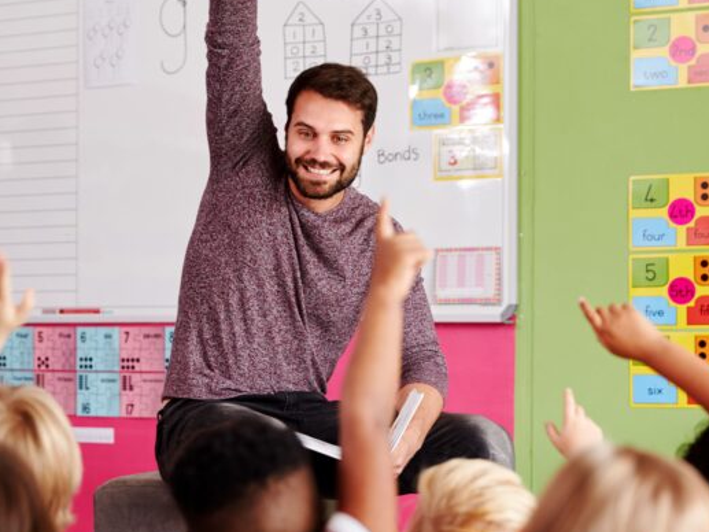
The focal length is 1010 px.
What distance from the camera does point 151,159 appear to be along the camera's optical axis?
120 inches

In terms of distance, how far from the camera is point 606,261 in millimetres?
2618

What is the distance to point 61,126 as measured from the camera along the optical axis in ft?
10.4

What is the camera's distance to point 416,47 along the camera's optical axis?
2.76 m

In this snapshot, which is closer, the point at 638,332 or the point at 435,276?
the point at 638,332

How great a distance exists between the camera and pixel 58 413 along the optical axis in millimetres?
1273

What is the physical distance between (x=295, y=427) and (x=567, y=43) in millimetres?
1292

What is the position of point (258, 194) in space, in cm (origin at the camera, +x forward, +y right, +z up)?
(212, -20, 15)

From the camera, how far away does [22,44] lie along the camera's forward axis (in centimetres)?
323

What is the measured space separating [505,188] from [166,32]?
1.14 metres

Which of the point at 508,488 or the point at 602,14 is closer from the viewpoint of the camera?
the point at 508,488

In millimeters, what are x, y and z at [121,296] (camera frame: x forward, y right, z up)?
(3066, -705, -93)

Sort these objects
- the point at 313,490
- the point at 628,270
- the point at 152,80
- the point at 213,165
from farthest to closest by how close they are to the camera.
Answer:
the point at 152,80, the point at 628,270, the point at 213,165, the point at 313,490

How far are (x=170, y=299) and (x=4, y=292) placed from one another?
5.92 feet

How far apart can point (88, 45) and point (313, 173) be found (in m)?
1.37

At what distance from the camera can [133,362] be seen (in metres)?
3.07

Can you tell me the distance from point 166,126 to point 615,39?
131 centimetres

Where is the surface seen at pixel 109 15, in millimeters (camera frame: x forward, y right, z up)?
(3125, -756, 771)

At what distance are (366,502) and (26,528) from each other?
1.16 ft

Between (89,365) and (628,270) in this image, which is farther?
(89,365)

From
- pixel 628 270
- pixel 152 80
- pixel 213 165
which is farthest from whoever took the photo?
pixel 152 80

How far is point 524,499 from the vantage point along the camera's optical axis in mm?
1184

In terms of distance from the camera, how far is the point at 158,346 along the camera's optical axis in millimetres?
3034
